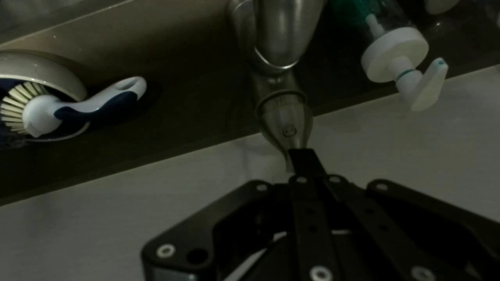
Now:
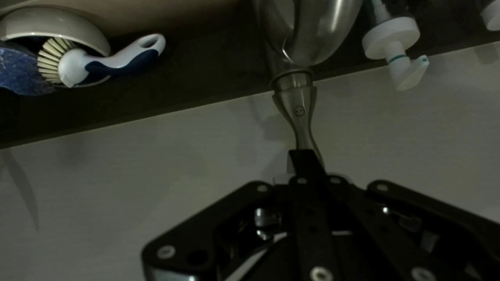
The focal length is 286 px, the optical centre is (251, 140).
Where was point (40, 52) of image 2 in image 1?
[4, 99]
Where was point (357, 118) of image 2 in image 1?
[370, 156]
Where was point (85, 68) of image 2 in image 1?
[54, 114]
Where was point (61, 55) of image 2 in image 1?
[27, 101]
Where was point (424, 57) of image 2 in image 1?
[440, 59]
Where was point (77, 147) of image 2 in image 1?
[47, 209]
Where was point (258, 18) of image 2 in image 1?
[239, 44]
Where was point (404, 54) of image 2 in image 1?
[413, 69]
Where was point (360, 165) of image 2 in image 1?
hidden
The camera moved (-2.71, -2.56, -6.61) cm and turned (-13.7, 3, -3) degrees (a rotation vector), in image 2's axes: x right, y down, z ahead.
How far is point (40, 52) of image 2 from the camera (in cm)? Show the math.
Match in image 1: (4, 99)
Lens distortion: small
Corrected for the turn = (4, 99) rotated by (13.7, -3, 3) degrees = (-39, 6)
Parallax in x = -39 − 40 = -79 px
Pixels from centre = -39 − 251 = -290 px
Depth = (focal length × move right − pixels from centre × move ahead) / parallax = (286 × (-2.71) − (-290) × (-6.61)) / (-79) = (-775.06 − 1916.9) / (-79) = -2691.96 / (-79) = 34.1 cm
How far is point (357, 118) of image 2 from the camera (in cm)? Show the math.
Match in image 1: (370, 156)
Lens distortion: small
Corrected for the turn = (370, 156) rotated by (13.7, -3, 3) degrees = (355, 93)
Parallax in y = 93 − 118 = -25 px
Pixels from centre = 93 − 140 = -47 px
Depth = (focal length × move down − pixels from centre × move ahead) / parallax = (286 × (-2.56) − (-47) × (-6.61)) / (-25) = (-732.16 − 310.67) / (-25) = -1042.83 / (-25) = 41.7 cm
